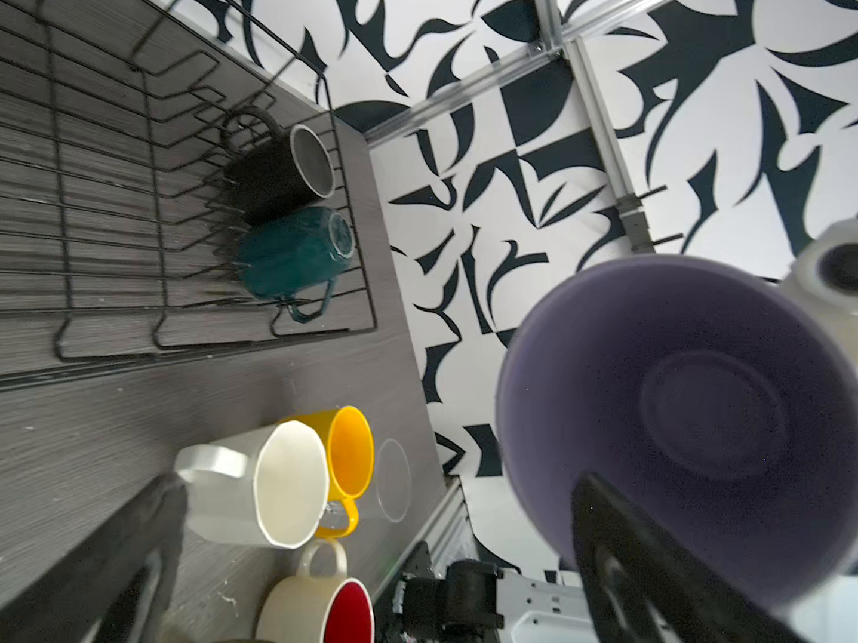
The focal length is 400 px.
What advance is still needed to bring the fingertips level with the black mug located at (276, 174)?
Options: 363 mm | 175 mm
363 mm
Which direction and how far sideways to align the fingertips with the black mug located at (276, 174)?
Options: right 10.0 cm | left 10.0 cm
left 10.0 cm
